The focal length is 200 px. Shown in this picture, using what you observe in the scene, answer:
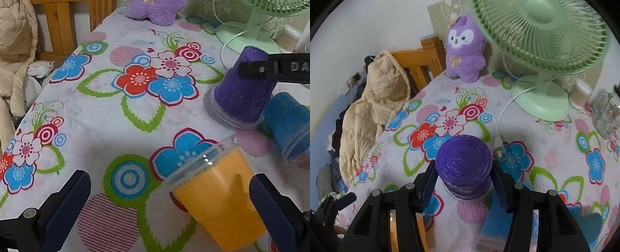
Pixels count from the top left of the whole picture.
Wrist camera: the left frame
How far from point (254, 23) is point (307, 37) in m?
0.26

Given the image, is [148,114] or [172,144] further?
[148,114]

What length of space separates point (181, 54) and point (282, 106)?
0.20m

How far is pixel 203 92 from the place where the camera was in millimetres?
279

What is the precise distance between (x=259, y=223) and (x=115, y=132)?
17.4cm

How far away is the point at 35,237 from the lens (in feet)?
0.18

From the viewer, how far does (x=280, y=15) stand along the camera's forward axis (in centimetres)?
26.7

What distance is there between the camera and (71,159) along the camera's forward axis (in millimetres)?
194

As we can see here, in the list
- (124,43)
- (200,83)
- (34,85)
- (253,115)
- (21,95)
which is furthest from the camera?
(34,85)

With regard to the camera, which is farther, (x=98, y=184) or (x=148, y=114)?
(x=148, y=114)

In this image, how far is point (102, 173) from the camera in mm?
189

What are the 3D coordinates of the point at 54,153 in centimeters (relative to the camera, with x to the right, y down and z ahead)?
(-11.2, 3.1, 19.5)

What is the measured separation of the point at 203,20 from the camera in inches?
18.22

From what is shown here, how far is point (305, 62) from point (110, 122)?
205mm

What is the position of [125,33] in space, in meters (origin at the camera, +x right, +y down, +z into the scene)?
(-0.063, -0.190, 0.368)

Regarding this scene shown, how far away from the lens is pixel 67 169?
0.19 metres

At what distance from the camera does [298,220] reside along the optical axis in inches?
2.39

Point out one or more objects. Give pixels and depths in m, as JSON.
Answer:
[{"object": "wooden chair", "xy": [61, 2], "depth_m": 0.443}, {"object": "blue cup", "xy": [291, 127], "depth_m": 0.184}, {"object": "orange cup", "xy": [222, 204], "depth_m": 0.126}]
